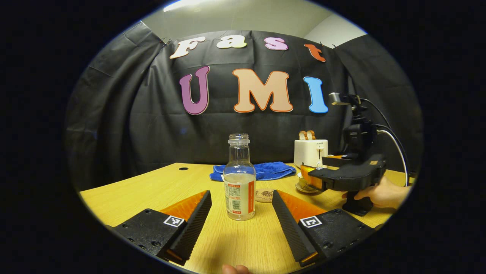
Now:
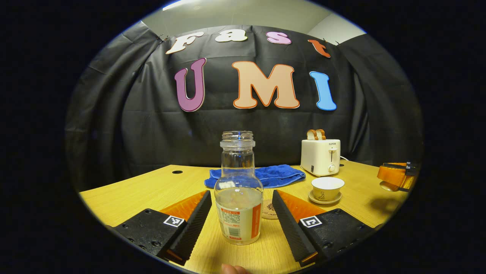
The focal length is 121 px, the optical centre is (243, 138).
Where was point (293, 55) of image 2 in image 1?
[289, 61]
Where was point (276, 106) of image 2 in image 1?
[272, 110]
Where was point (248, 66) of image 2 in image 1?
[247, 74]
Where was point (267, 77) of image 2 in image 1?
[264, 83]
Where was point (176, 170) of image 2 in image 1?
[182, 167]
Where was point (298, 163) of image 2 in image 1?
[292, 161]
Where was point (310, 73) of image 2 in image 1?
[304, 78]
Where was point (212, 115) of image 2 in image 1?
[215, 118]
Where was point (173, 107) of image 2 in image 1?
[179, 110]
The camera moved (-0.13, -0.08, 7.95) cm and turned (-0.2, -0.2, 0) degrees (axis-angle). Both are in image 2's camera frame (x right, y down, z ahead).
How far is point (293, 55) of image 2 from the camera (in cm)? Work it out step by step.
Same point in image 1: (289, 61)
Lens distortion: too large to triangulate
Depth by eye ≈ 55.8 cm
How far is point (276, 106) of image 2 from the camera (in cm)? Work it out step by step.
Same point in image 1: (272, 110)
Lens distortion: too large to triangulate
Depth by eye ≈ 56.4 cm
